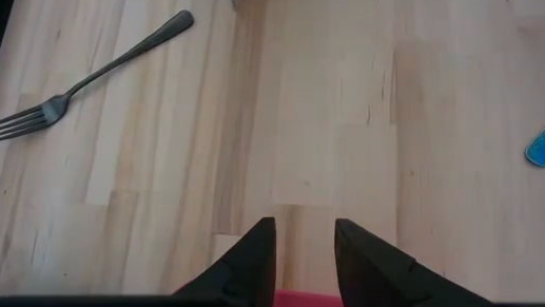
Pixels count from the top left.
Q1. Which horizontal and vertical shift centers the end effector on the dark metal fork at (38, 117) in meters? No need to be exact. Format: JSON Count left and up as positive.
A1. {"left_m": 0.24, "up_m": 0.00}

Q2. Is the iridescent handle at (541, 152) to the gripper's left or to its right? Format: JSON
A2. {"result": "right"}

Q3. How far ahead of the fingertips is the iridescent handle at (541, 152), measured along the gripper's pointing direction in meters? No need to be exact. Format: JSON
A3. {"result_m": 0.14}

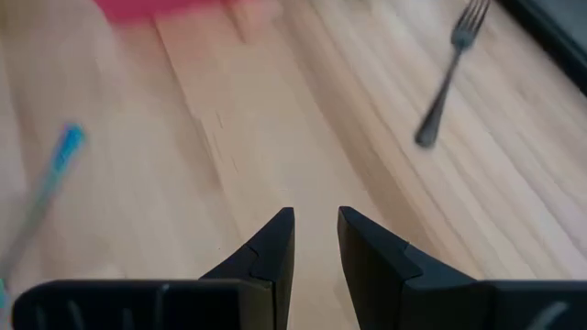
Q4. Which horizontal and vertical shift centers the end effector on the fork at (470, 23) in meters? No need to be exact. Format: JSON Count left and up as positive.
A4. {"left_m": -0.20, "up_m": 0.09}

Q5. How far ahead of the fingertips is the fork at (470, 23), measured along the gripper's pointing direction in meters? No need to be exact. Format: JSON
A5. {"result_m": 0.28}

